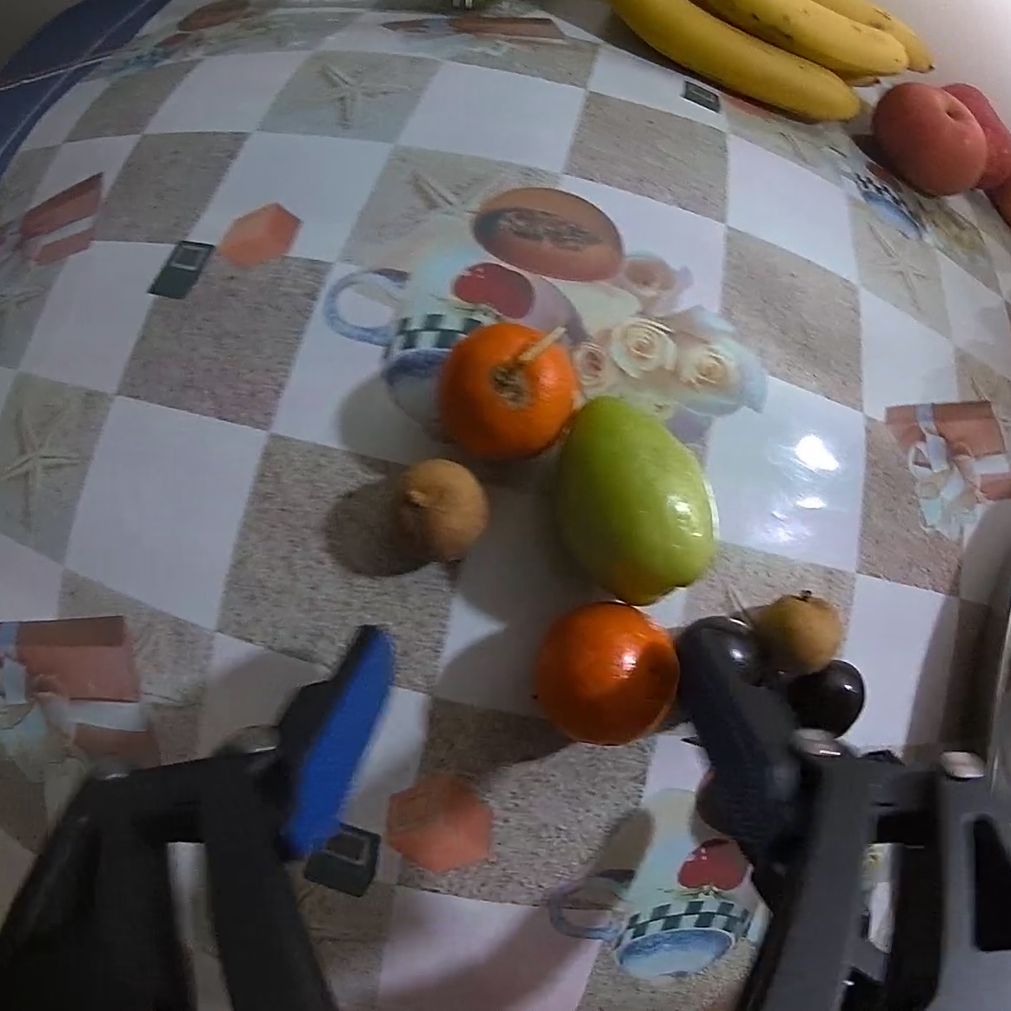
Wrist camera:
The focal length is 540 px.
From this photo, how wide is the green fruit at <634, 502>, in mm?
roughly 48 millimetres
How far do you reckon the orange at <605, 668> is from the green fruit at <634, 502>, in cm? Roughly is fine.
The distance is about 4 centimetres.
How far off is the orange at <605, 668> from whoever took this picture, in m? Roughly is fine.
Somewhere near 0.12 metres.
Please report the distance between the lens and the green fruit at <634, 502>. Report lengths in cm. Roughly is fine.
About 12 centimetres.
